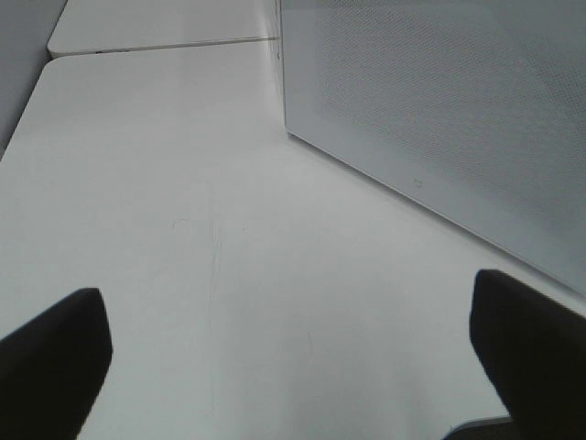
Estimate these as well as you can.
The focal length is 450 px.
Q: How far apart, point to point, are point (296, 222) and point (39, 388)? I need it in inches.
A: Approximately 15 inches.
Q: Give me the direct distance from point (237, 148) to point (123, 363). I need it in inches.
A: Approximately 10 inches.
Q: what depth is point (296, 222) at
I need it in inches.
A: Approximately 18 inches.
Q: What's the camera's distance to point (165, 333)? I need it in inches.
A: Approximately 15 inches.
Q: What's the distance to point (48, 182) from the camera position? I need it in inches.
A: Approximately 20 inches.
